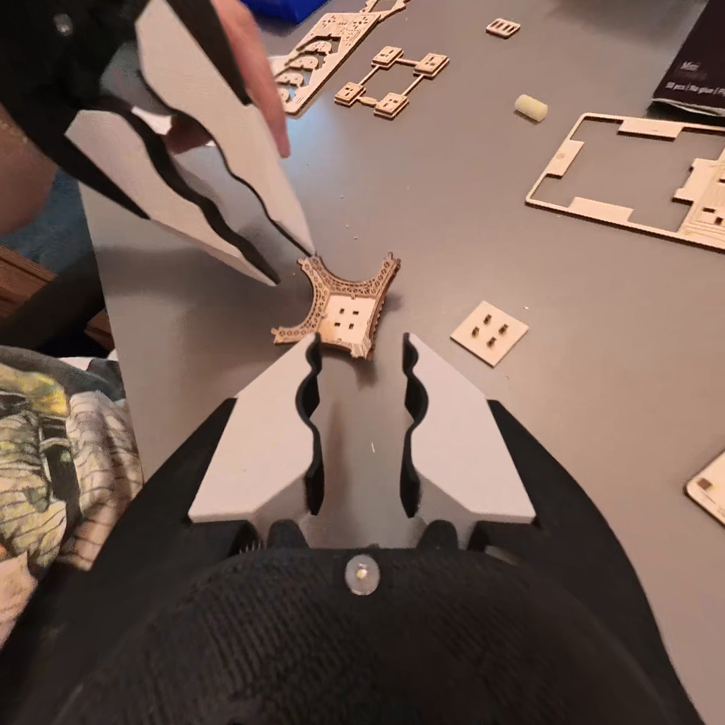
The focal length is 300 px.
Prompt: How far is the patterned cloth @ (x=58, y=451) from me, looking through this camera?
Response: 217 millimetres.

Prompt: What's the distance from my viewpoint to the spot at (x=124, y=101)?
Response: 150 millimetres.

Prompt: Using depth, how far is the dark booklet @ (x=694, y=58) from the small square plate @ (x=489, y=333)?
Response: 213 millimetres.

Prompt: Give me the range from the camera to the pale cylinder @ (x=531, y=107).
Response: 234 millimetres.

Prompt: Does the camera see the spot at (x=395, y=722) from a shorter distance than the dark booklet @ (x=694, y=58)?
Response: Yes.

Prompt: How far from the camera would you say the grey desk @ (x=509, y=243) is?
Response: 206 millimetres.

